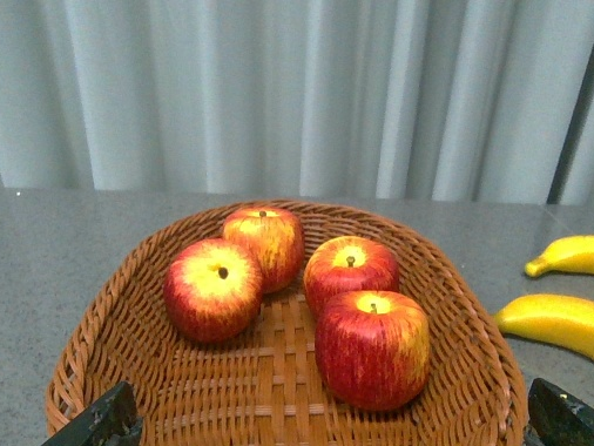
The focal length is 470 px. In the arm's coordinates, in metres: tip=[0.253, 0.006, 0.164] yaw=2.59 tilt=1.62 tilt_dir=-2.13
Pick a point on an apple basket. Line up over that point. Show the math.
Apple basket: at (82, 377)
Where the gripper would land: below the picture
Gap right in the picture ≈ -0.104 m
Gap up in the picture ≈ 0.102 m
Picture right, in the arm's axes = (cos(yaw), sin(yaw)) = (cos(2.59), sin(2.59)) = (-0.852, 0.524)
Picture up, in the arm's axes = (-sin(yaw), cos(yaw)) = (-0.524, -0.852)
Move = gap right × picture right + gap up × picture up = -0.104 × (-0.852, 0.524) + 0.102 × (-0.524, -0.852) = (0.035, -0.141) m
Target = tip + move = (0.253, 0.006) + (0.035, -0.141) = (0.288, -0.135) m
Length of the move = √(0.035² + (-0.141)²) = 0.145 m
Lined up before moving (within 0.02 m)? 0.145 ≥ 0.02, so no
